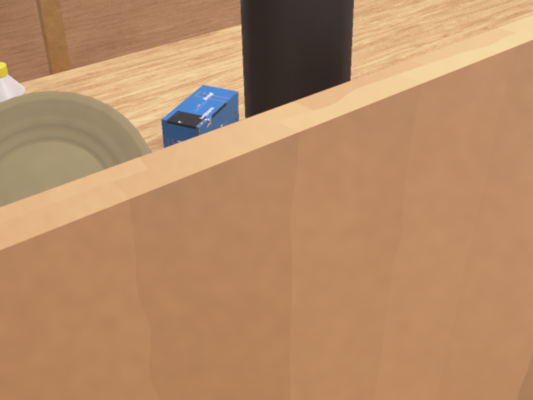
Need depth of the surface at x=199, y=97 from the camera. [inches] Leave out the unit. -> 41.4
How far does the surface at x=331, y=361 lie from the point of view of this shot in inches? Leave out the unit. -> 13.0
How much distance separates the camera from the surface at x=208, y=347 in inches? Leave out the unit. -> 10.2
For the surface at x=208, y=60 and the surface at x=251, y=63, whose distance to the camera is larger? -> surface at x=208, y=60
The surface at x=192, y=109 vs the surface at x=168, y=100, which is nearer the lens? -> surface at x=192, y=109
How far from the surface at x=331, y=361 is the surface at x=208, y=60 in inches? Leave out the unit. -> 43.7
